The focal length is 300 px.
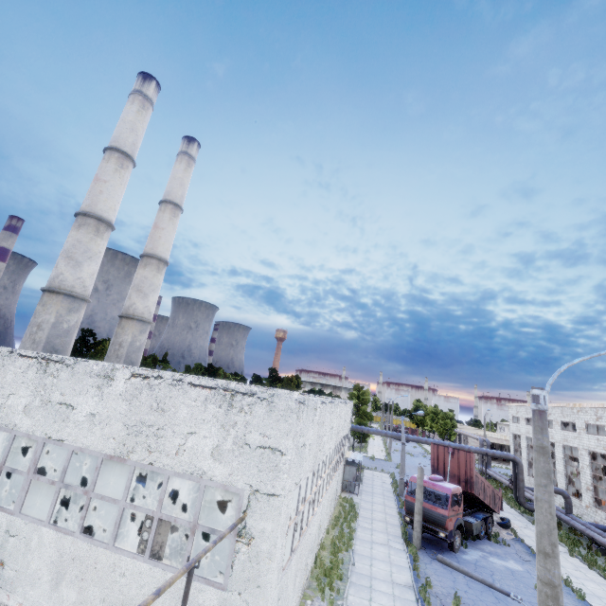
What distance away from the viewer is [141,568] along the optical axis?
8867mm

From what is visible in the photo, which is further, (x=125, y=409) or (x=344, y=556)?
(x=344, y=556)

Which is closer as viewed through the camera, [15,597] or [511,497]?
[15,597]

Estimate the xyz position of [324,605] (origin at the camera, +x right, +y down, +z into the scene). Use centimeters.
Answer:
(87, 1238, 1240)

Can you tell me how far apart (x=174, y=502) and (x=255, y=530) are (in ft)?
26.9

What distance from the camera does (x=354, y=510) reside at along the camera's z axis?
74.8 feet

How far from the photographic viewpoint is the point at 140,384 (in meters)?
10.7

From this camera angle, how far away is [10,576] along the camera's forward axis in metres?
9.64

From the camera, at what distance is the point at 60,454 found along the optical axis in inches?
648

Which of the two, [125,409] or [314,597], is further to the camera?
[314,597]

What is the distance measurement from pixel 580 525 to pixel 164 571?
3240cm

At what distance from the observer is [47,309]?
20.6 meters

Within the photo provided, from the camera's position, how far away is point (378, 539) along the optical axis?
19.2 metres

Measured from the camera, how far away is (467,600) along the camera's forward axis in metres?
14.3

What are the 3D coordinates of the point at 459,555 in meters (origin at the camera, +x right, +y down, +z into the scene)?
(9.72, 15.65, 18.80)

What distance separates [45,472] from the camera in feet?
52.5

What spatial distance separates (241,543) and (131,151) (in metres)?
28.9

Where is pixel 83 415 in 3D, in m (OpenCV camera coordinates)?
(-7.83, 4.01, 10.83)

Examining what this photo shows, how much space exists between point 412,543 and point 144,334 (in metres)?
26.2

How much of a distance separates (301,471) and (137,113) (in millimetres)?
30585

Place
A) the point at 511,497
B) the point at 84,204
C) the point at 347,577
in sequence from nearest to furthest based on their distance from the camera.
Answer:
the point at 347,577 → the point at 84,204 → the point at 511,497

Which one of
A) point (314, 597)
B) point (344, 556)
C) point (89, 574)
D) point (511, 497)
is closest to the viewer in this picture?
point (89, 574)

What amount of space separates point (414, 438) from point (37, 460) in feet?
103
